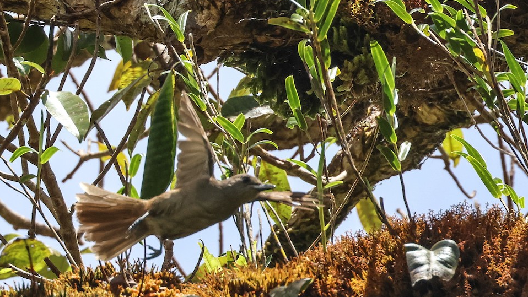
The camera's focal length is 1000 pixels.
Depth to the green leaf seen at 161,144, please.
0.943 m

Which object, the brown bird seen at 173,204 or the green leaf seen at 161,144, has the longer longest side?
The brown bird

Depth estimate for the brown bird seen at 173,204, please.
0.911 m

